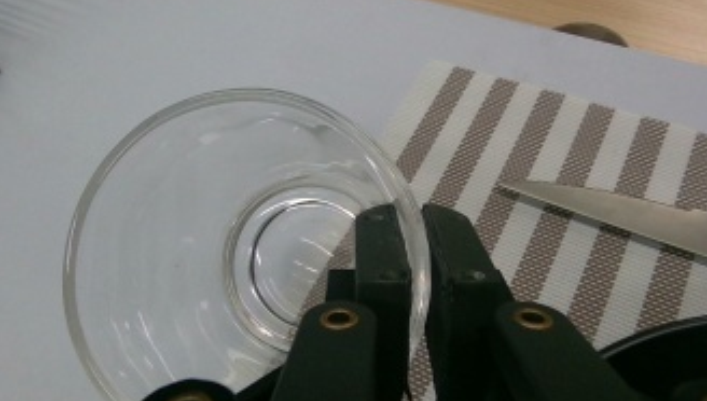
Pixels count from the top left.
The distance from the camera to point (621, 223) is 178mm.
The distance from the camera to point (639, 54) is 222mm.
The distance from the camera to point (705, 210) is 177mm.
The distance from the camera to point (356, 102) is 241mm.
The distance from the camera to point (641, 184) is 188mm.
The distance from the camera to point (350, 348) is 66mm.
